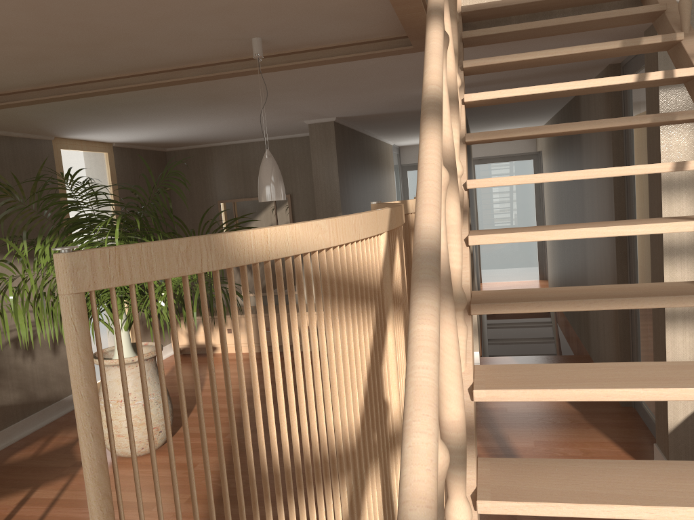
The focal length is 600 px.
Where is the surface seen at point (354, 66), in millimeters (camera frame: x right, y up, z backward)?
(45, 1106, -3435)

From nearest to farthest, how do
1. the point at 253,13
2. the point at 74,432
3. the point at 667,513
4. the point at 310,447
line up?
the point at 667,513
the point at 253,13
the point at 310,447
the point at 74,432

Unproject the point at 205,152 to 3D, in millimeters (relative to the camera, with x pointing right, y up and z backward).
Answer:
(-1676, 1276, -7096)

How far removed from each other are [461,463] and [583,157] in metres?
4.71

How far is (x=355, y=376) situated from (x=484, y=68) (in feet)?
6.28

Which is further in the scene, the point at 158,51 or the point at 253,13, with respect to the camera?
the point at 158,51

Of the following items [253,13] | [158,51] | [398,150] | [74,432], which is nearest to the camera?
[253,13]

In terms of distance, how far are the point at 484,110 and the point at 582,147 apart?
115cm

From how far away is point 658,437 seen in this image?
11.1 feet

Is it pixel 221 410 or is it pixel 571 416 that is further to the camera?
pixel 221 410

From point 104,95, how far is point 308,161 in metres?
3.35

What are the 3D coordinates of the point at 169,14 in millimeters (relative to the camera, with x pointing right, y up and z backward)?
(-730, 1012, -2476)

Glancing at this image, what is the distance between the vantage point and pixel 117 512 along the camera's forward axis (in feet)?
11.2

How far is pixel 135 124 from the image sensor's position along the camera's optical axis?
4.95 metres

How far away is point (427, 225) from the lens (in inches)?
34.2

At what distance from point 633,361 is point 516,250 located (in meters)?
5.87

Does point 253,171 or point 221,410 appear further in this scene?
point 253,171

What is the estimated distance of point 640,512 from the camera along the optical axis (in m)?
1.20

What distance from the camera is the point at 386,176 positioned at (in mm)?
8563

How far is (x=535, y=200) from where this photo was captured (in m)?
9.81

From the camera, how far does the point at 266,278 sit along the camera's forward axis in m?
0.94

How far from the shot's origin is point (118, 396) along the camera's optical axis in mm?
4019

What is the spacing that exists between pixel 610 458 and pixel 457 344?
2962 mm
